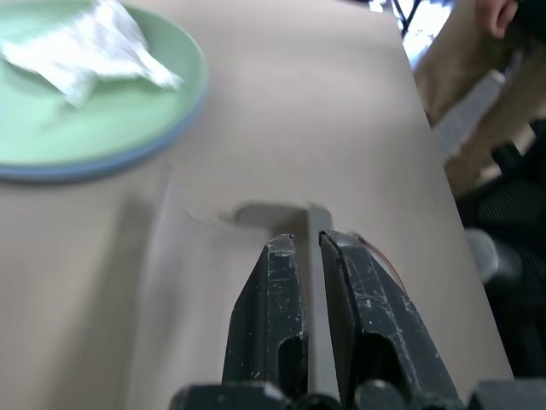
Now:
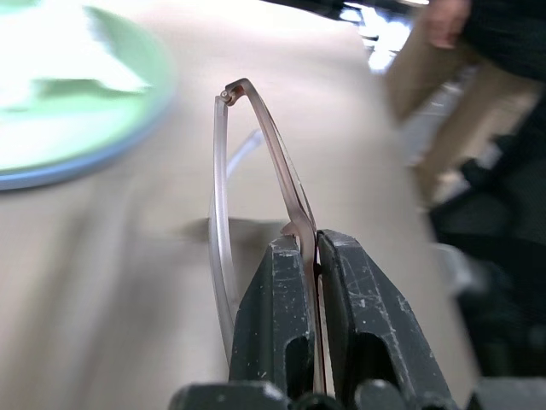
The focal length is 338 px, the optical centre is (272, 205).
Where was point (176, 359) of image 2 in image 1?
hidden
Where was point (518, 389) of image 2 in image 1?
on the gripper
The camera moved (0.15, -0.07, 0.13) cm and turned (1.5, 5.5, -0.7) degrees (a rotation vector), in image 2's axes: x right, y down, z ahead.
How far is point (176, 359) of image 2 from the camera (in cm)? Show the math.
In image 1: hidden, so can't triangulate
Estimated depth ~ 15.0 cm
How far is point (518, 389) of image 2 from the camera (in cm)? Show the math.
In image 1: it moves with the camera, so can't triangulate
Estimated depth ~ 5.0 cm
